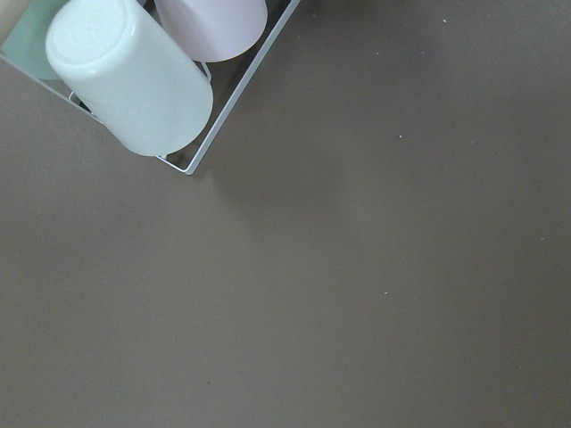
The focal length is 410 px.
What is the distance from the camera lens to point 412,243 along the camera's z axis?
13.65 inches

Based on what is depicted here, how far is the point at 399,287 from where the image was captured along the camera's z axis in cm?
34.4

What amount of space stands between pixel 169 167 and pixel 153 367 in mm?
175

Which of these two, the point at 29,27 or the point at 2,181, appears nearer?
the point at 29,27

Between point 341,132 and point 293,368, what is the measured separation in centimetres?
20.5

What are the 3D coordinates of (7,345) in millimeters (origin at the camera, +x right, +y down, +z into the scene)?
(-248, 115, 368)

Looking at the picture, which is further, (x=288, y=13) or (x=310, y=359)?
(x=288, y=13)

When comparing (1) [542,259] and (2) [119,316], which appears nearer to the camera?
(1) [542,259]

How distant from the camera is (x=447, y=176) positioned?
350 millimetres

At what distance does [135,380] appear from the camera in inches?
14.01

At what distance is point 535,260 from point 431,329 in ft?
0.333

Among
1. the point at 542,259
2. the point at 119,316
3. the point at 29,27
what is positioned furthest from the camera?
the point at 119,316

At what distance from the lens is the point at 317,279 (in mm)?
351

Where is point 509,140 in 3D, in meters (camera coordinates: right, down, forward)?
(0.188, -0.064, 0.348)

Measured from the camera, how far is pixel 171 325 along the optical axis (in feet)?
1.173

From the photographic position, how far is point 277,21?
368 mm

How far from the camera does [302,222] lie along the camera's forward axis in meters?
0.357

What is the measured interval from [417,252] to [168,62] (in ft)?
0.784

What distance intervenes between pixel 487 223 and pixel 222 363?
0.821 ft

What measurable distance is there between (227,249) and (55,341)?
0.173m

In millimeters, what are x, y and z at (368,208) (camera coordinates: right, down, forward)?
(71, -7, 353)

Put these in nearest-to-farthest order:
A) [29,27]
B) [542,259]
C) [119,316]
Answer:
[29,27], [542,259], [119,316]

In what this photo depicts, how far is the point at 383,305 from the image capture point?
0.344m
